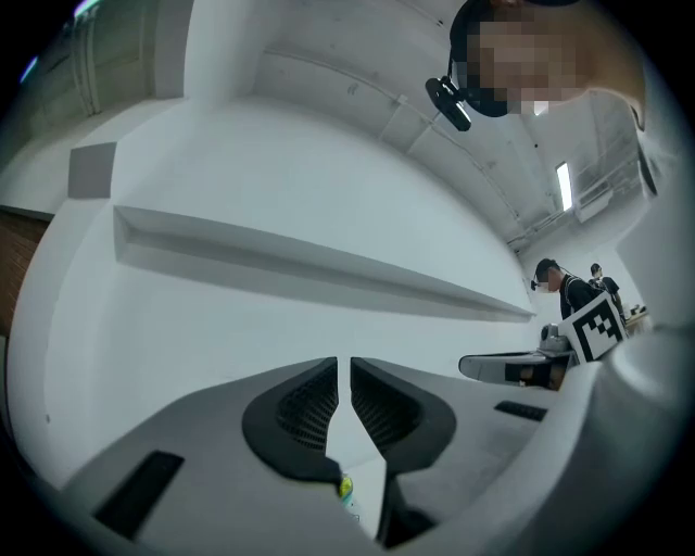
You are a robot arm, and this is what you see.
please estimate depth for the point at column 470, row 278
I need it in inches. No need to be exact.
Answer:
39 inches
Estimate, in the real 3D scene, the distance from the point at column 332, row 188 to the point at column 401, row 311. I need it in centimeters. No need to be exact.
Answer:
68 centimeters
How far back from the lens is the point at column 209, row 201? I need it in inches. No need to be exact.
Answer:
16 inches
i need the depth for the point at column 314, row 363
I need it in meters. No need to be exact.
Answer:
0.10 meters
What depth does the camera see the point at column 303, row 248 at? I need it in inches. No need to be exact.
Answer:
22 inches
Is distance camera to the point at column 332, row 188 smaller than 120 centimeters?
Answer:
yes
